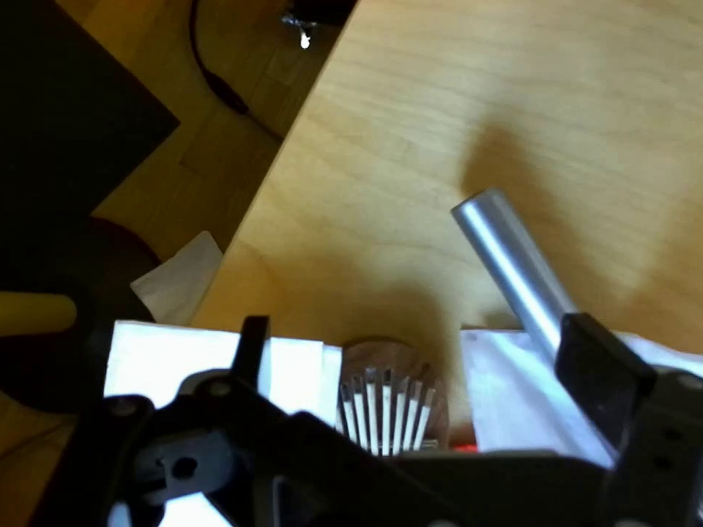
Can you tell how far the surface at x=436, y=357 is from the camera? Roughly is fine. That's 22 centimeters.
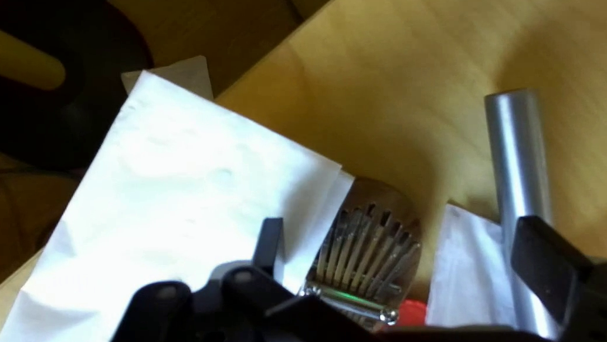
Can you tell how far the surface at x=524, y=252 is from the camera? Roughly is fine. That's 15 centimeters.
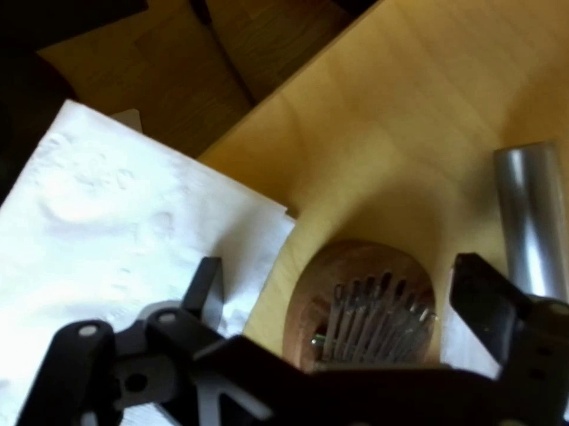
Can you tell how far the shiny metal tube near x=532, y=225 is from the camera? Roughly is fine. That's 17 centimeters.
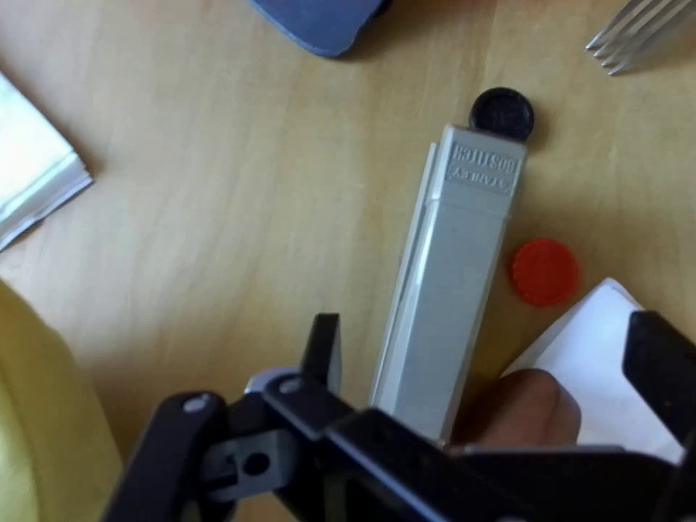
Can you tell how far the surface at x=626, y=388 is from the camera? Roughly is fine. That's 24 centimeters.
